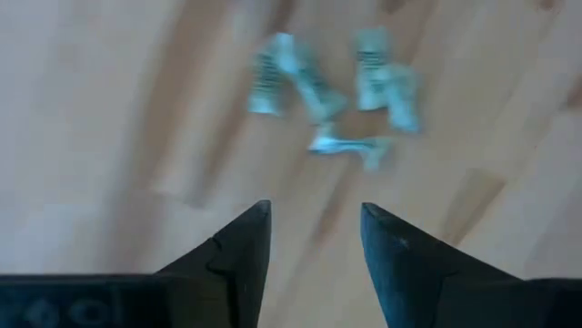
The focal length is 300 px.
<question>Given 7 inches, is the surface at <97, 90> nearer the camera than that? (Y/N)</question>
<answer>N.</answer>
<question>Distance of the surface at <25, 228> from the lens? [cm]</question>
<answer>From where the picture was taken, the surface at <25, 228> is about 26.1 centimetres away.</answer>
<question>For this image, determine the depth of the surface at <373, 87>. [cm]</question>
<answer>In this image, the depth of the surface at <373, 87> is roughly 23.0 centimetres.</answer>
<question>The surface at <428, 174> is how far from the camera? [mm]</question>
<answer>The surface at <428, 174> appears at a camera distance of 240 millimetres.</answer>
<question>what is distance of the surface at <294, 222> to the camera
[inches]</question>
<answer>The surface at <294, 222> appears at a camera distance of 9.8 inches.</answer>
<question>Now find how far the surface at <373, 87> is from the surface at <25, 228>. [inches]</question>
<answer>In the real scene, the surface at <25, 228> and the surface at <373, 87> are separated by 12.8 inches, point to point.</answer>
